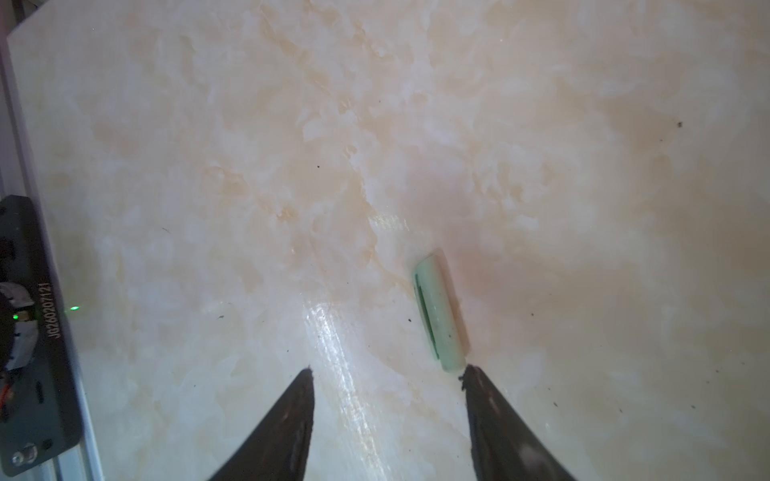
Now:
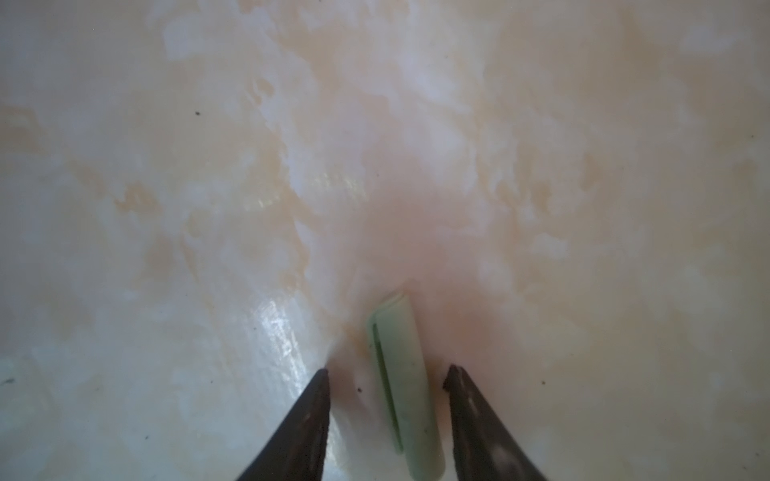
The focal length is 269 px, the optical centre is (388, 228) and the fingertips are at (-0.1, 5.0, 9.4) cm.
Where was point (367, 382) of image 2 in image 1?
[414, 313]
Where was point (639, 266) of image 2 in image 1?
[591, 231]
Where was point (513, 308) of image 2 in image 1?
[505, 263]
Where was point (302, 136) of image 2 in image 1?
[372, 172]
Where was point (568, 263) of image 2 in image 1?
[540, 232]
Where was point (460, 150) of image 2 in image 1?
[463, 170]
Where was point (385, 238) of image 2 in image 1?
[420, 225]
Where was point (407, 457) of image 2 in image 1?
[440, 359]
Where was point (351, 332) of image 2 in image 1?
[403, 283]
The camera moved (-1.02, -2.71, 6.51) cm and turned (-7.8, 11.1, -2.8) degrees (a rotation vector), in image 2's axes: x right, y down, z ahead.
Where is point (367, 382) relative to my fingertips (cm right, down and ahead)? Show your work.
In image 1: (414, 313)
Lens distortion: small
With the camera's turn undone = (414, 313) rotated by (7.8, -11.1, 2.8) degrees = (358, 274)
Disparity in y = 274 - 382 = -108 px
Pixels from centre = 274 - 228 = 46 px
Depth = (focal length × move down - pixels from centre × move ahead) / disparity = (269 × (-2.71) - 46 × 6.51) / (-108) = (-728.99 - 299.46) / (-108) = -1028.45 / (-108) = 9.5 cm
Right of the camera ≈ -0.8 cm
Down from the camera ≈ 5.1 cm
From the fingertips = (right, down, depth) - fingertips = (-0.8, 5.1, 9.5) - (-0.1, 5.0, 9.4) = (-0.7, 0.1, 0.1) cm
Would closing now pinch that exact spot? yes
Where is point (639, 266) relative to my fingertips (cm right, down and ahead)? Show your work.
In image 1: (591, 231)
Lens distortion: small
With the camera's turn undone = (591, 231) rotated by (7.8, -11.1, 2.8) degrees = (520, 204)
Disparity in x = 520 - 639 = -119 px
Pixels from centre = 520 - 388 = 132 px
Depth = (focal length × move right - pixels from centre × move ahead) / disparity = (269 × (-1.02) - 132 × 6.51) / (-119) = (-274.38 - 859.32) / (-119) = -1133.7 / (-119) = 9.5 cm
Right of the camera = (x - centre x) × depth / focal length = (639 - 388) × 9.5 / 269 = 8.9 cm
Down from the camera = (y - centre y) × depth / focal length = (266 - 228) × 9.5 / 269 = 1.3 cm
From the fingertips = (right, down, depth) - fingertips = (8.9, 1.3, 9.5) - (-0.1, 5.0, 9.4) = (9.0, -3.7, 0.1) cm
Would closing now pinch that exact spot? no
